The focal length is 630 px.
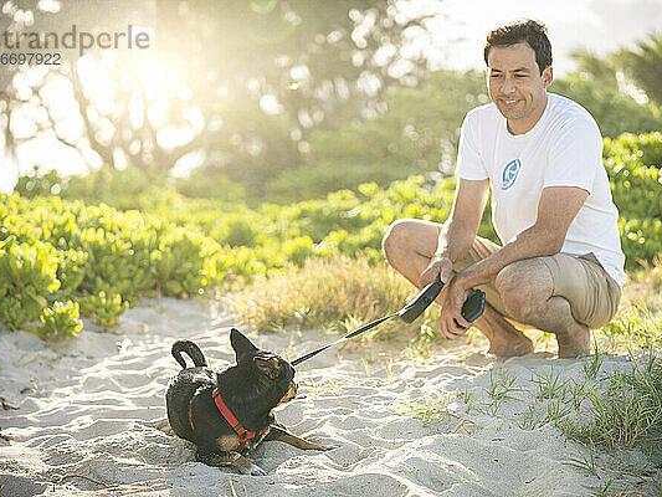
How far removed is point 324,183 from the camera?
14.2 metres

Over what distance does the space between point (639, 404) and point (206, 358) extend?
111 inches

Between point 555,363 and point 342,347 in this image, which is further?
point 342,347

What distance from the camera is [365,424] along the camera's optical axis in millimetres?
3228

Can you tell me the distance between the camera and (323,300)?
17.3 feet

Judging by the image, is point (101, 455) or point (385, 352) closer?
point (101, 455)

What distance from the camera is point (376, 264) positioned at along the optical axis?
606cm

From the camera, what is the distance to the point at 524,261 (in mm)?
3574

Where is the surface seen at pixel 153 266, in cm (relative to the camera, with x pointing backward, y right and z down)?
(-615, -171, 17)

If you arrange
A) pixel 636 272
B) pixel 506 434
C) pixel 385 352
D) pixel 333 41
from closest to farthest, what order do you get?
pixel 506 434 < pixel 385 352 < pixel 636 272 < pixel 333 41

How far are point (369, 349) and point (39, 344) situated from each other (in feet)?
7.98

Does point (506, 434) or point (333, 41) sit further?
point (333, 41)

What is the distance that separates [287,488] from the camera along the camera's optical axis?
8.37ft

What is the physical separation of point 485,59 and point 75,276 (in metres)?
3.72

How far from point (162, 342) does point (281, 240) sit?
4064 millimetres

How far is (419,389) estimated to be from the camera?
3.58 meters

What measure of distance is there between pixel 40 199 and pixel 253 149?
9.75 metres

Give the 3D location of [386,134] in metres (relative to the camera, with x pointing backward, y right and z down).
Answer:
(-14.40, 1.27, -2.58)

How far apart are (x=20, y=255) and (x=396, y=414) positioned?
3147 millimetres

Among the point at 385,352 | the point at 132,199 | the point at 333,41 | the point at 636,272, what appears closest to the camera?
the point at 385,352

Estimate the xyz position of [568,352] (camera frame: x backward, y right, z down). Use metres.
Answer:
(-3.78, 1.42, 0.62)

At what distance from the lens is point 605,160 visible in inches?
304

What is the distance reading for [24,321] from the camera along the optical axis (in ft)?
15.5
